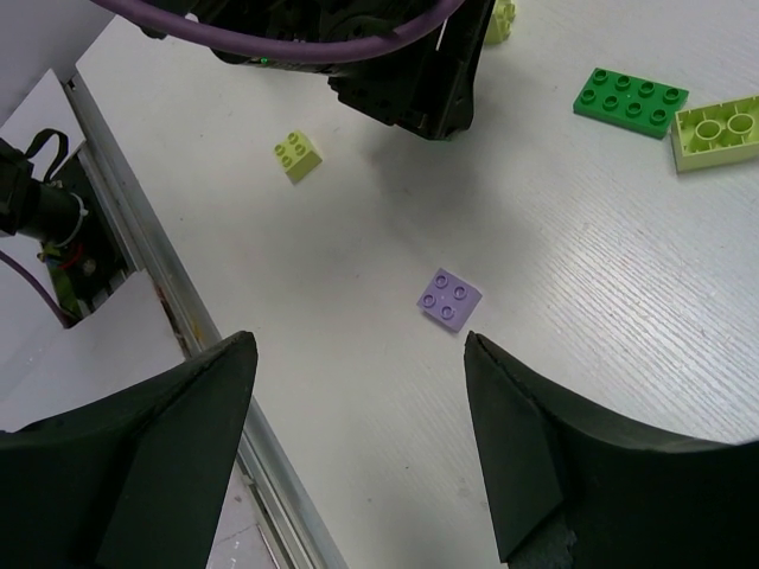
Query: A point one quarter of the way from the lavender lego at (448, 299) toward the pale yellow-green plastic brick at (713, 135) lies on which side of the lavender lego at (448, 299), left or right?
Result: Right
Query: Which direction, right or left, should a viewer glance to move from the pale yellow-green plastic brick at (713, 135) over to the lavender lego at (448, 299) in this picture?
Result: Left
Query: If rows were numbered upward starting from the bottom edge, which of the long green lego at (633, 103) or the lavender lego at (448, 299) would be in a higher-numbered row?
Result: The long green lego
